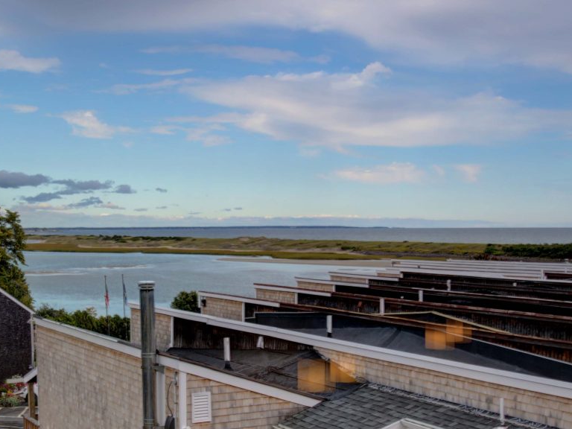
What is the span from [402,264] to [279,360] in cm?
2843

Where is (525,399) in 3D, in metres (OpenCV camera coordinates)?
(3.53, 2.73, 8.34)

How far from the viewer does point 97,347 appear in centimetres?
1136

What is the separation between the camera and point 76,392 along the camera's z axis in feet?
41.2

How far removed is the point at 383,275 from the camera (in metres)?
27.8

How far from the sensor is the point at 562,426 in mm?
7970

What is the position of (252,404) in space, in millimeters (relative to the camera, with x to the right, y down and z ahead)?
(-572, 3202, 9344)

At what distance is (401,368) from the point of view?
981 centimetres

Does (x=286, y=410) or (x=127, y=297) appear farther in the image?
(x=127, y=297)

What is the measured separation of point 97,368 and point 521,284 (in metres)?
20.0

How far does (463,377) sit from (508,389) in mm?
684

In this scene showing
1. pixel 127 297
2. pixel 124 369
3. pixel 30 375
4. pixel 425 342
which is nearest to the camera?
pixel 124 369

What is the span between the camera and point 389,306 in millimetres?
18747

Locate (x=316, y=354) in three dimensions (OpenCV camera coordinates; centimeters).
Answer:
(62, 284, 1133)

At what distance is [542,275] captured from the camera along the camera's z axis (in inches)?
1141

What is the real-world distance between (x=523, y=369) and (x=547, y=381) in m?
3.69

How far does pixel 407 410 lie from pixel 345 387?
63.0 inches

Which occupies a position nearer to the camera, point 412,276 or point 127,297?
point 412,276

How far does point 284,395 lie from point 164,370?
6.80 ft

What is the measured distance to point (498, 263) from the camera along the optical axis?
130 feet

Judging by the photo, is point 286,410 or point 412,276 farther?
point 412,276

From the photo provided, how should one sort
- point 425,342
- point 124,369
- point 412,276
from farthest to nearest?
1. point 412,276
2. point 425,342
3. point 124,369

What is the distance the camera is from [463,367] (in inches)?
353
